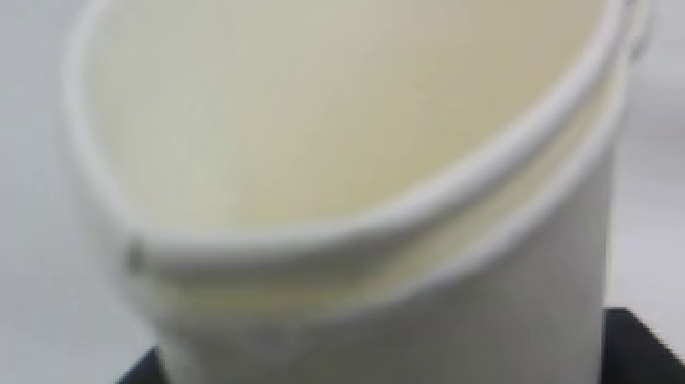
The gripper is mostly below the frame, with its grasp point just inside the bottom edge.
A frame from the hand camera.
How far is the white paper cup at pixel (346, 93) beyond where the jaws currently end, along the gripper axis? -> 1.2 cm
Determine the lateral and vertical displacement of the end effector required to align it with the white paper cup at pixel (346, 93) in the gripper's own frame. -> left: 0.9 cm, up: 3.4 cm
